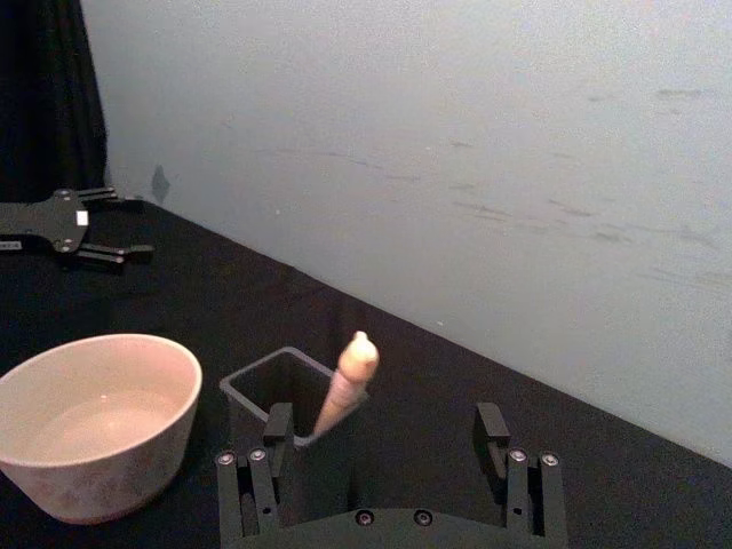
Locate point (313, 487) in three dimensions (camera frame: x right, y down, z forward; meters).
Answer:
(-0.025, 0.108, 0.227)

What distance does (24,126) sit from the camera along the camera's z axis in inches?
34.04

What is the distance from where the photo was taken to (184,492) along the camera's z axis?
313 mm

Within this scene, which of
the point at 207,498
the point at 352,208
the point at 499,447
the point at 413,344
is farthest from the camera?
the point at 352,208

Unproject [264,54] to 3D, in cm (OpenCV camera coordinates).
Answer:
(-13.1, -29.3, 59.4)

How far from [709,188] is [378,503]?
0.345 metres

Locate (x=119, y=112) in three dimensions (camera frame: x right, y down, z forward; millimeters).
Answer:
(-480, -320, 879)

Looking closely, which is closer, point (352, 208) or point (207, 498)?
point (207, 498)

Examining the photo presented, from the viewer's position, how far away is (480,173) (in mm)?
454

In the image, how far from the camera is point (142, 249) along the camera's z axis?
411 mm

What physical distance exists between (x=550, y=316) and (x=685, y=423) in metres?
0.146

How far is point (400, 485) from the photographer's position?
339mm

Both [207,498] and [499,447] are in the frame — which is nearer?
[499,447]

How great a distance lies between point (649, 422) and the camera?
0.419m

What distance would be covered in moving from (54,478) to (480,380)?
36.2cm

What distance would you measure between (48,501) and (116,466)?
0.048 meters

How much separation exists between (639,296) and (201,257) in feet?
1.842

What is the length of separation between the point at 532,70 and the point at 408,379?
31.0 cm

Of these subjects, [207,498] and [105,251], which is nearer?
[207,498]

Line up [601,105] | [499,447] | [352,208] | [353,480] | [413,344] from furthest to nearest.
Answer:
[352,208]
[413,344]
[601,105]
[353,480]
[499,447]

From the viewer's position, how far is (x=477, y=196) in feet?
1.521

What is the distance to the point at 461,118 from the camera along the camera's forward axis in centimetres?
45.1

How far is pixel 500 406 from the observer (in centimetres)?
42.7
